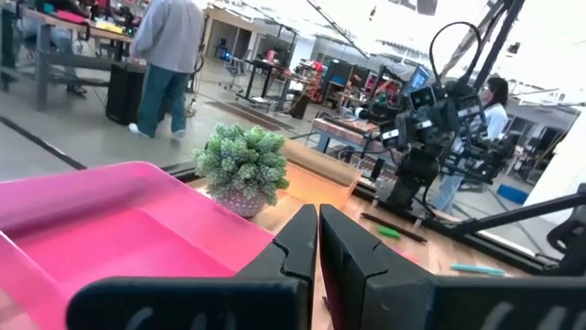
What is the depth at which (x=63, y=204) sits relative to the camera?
13.21 inches

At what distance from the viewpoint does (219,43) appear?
201.43 inches

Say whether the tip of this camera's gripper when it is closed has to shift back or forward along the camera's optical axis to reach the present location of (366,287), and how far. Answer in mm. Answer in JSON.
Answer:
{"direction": "back", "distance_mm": 50}

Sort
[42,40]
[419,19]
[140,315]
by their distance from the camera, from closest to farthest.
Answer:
[140,315] < [42,40] < [419,19]

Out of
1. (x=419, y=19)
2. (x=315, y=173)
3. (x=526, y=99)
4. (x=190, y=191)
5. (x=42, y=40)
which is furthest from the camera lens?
(x=419, y=19)

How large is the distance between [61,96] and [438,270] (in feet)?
13.809

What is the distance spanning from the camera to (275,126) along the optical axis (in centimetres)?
467.1

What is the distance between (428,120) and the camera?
0.548 meters

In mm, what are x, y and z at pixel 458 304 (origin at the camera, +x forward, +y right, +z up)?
(36, 20, -17)

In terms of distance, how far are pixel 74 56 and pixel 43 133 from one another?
99.4cm

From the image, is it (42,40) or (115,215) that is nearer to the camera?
(115,215)

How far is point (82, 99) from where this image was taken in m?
3.512

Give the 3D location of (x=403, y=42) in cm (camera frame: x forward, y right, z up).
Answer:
(455.0, 167.1, 192.7)

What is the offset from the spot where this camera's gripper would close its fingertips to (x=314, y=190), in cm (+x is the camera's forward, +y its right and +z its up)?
(58.8, 3.6, -3.3)

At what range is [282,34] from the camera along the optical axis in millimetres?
4925

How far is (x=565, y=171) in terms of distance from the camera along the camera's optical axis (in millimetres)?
3603

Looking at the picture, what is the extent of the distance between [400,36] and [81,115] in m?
4.382

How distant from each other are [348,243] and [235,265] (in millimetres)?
319

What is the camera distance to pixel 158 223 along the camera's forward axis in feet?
1.319

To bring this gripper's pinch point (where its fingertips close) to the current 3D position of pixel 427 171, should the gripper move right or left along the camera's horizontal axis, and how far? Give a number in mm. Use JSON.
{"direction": "right", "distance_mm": 292}

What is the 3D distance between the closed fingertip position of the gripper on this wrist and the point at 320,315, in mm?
278

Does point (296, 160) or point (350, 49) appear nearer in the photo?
point (296, 160)

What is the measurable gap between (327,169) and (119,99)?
3070mm

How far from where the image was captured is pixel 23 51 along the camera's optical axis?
2943 millimetres

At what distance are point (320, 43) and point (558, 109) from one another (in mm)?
3524

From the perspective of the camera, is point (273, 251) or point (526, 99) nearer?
point (273, 251)

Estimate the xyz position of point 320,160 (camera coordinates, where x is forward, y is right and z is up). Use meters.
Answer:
(0.795, 0.069, 0.018)
